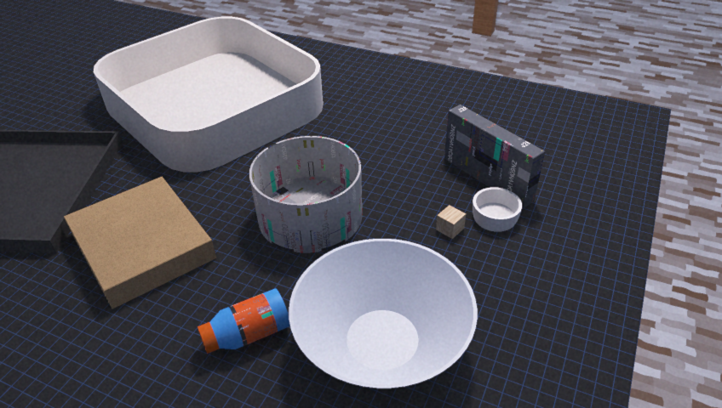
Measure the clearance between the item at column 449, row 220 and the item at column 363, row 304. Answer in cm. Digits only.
9
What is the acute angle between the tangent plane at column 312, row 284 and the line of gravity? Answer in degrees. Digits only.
39
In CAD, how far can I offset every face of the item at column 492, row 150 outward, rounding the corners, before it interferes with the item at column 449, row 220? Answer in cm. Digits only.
9
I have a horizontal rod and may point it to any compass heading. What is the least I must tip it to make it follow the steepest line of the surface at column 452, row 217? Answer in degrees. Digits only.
1
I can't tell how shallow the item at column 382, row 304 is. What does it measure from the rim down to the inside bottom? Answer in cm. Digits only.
6
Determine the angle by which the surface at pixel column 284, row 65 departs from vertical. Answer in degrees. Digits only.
0
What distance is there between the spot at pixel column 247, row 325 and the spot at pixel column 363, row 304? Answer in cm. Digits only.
13
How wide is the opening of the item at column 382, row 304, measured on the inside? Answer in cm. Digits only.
18
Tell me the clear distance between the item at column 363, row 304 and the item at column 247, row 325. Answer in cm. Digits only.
2
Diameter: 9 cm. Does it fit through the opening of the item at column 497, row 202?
Nope
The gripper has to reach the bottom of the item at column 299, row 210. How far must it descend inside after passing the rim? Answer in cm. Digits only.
7
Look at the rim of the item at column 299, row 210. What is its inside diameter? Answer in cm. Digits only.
13
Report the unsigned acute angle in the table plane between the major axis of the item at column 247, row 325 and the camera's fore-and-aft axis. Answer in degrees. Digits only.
63
